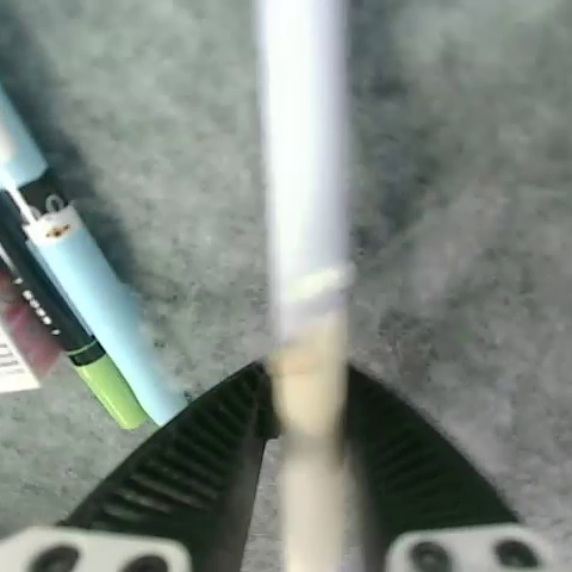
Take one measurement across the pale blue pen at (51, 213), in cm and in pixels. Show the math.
Actual size ≈ 1.0 cm
Endpoints: (25, 230), (68, 203)
Size in the image = √((68 − 25)² + (230 − 203)²) = 51 px
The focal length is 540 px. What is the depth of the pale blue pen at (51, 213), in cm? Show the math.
Depth = focal length × actual size / size in the image = 540 × 1.0 / 51 = 10.6 cm
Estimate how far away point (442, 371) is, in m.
0.132
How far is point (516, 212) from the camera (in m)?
0.107
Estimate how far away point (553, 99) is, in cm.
9.4
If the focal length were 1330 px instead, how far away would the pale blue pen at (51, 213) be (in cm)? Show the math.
Depth = focal length × actual size / size in the image = 1330 × 1.0 / 51 = 26.1 cm
